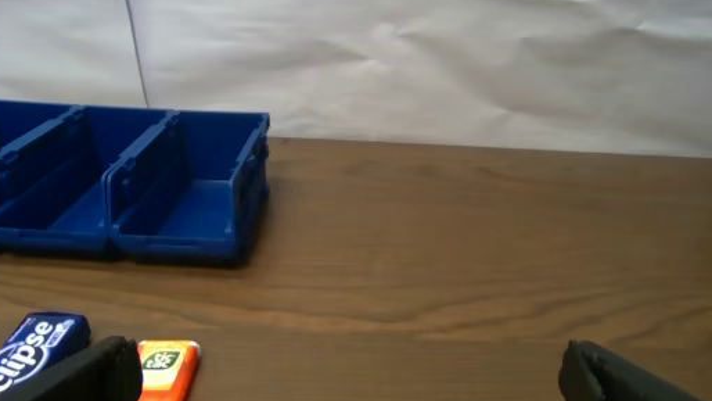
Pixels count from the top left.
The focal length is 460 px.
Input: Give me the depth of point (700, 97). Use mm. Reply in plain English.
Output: The z-distance from the camera to point (700, 97) is 580 mm.
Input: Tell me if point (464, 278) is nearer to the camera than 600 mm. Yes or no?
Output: yes
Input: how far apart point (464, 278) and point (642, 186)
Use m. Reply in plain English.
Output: distance from point (464, 278) to point (642, 186) is roughly 0.314 m
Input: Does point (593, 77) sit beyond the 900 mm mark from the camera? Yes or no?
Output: no
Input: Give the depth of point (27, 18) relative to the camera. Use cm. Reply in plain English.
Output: The camera sees point (27, 18) at a depth of 54.5 cm.
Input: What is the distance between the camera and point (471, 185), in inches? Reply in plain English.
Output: The camera sees point (471, 185) at a depth of 20.7 in.
